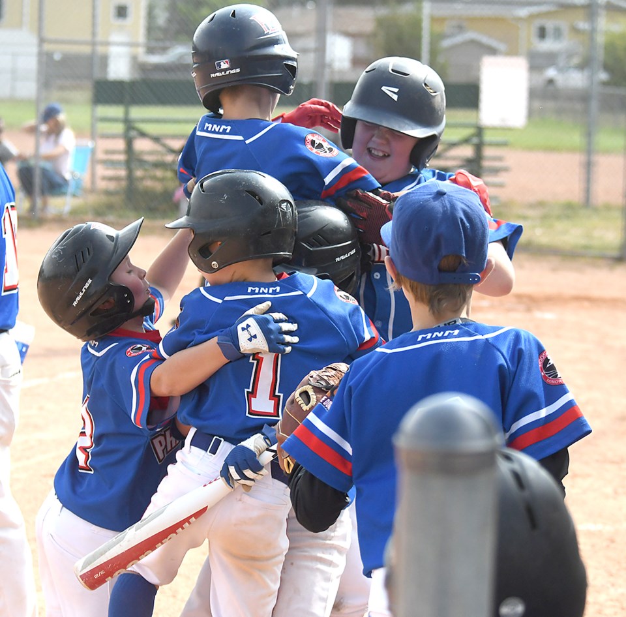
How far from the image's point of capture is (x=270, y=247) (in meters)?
5.55

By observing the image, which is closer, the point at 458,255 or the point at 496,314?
the point at 458,255

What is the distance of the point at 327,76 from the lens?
2527cm

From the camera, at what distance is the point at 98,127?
5203 centimetres

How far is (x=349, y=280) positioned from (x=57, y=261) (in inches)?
38.3

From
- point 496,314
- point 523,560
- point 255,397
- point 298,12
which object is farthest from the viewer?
point 298,12

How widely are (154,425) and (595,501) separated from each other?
490cm

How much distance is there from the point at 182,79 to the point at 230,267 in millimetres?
27141

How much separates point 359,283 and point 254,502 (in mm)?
1453

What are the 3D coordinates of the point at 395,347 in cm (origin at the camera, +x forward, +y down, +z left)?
(445, 9, -19)

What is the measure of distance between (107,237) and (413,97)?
3.89 ft

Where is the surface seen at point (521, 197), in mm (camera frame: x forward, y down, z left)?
(37312, -2174, -4086)

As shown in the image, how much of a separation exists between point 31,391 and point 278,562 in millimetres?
8745

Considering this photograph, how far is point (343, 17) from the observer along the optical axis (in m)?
76.3

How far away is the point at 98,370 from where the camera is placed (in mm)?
5969

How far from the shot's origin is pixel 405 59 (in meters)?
6.92

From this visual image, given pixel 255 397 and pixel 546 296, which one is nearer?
pixel 255 397

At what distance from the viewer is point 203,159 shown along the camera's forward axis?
6422 mm

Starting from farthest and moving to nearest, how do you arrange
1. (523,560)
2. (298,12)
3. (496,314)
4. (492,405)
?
(298,12) → (496,314) → (492,405) → (523,560)

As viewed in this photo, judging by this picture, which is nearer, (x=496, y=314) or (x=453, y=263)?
(x=453, y=263)

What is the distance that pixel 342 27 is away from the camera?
76.9 meters

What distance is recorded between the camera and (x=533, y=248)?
2658 cm

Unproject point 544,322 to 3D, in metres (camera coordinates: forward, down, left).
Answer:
(18.87, 0.14, -2.29)
